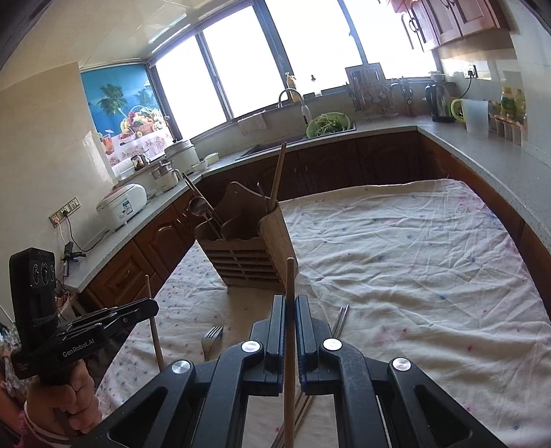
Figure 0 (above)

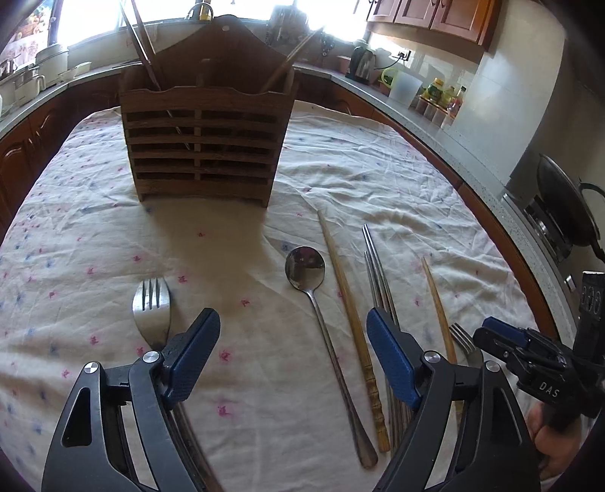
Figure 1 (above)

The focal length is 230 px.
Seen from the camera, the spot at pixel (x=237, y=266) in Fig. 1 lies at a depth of 18.3 cm.
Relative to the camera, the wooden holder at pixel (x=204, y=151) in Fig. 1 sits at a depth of 18.0 cm.
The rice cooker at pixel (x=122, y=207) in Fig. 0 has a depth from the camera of 116.4 cm.
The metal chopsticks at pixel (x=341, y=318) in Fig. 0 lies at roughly 29.1 cm from the camera.
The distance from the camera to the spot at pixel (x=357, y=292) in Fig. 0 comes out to 31.9 cm.
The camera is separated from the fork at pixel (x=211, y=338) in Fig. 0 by 32.1 cm.
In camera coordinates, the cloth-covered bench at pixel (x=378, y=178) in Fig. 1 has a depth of 34.1 cm.
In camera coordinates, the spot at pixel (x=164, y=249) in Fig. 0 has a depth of 119.6 cm.
